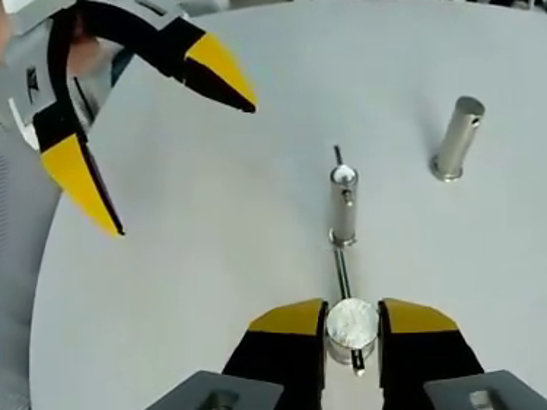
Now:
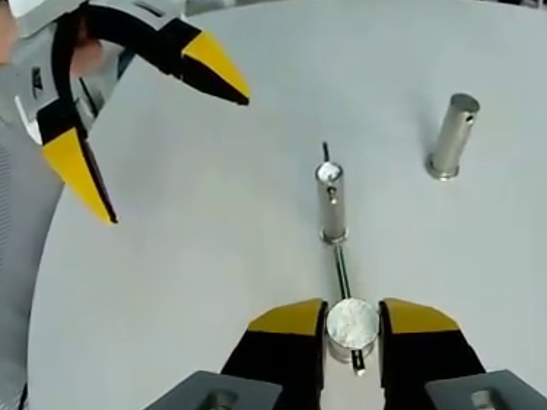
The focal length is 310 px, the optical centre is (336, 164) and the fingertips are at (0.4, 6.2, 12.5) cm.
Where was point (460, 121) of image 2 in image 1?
[466, 124]
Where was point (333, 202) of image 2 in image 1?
[349, 204]
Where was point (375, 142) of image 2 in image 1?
[379, 144]
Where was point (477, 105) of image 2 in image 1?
[482, 108]
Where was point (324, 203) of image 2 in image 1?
[338, 205]
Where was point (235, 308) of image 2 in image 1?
[235, 313]
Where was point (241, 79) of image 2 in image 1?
[246, 84]
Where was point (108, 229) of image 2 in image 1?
[110, 237]
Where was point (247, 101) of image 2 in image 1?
[253, 108]
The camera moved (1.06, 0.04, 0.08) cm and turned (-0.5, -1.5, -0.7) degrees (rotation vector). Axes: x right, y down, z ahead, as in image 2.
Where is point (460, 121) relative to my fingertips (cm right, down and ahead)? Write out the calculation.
Match in image 1: (466, 124)
Lens distortion: too large to triangulate
Estimated depth ≈ 18.0 cm
Right of the camera ≈ 7.7 cm
Down from the camera ≈ -2.6 cm
Offset = (right, down, depth) − fingertips = (7.7, -2.6, 18.0) − (0.4, 6.2, 12.5) = (7.3, -8.8, 5.5) cm
Between the fingers? no
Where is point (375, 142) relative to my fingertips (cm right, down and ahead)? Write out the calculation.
Match in image 1: (379, 144)
Lens distortion: small
Corrected for the turn = (379, 144) rotated by (0.5, 1.5, 0.7) degrees = (388, 142)
Shift in x = 388 − 375 = 13 px
Pixels from centre = 388 − 336 = 52 px
Depth = (focal length × move right − pixels from centre × move ahead) / shift = (310 × 1.06 − 52 × 0.08) / 13 = (328.6 − 4.16) / 13 = 324.44 / 13 = 25.0 cm
Right of the camera = (x − centre x) × depth / focal length = (375 − 336) × 25.0 / 310 = 3.1 cm
Down from the camera = (y − centre y) × depth / focal length = (142 − 164) × 25.0 / 310 = -1.8 cm
Offset = (right, down, depth) − fingertips = (3.1, -1.8, 25.0) − (0.4, 6.2, 12.5) = (2.7, -8.0, 12.5) cm
Between the fingers? no
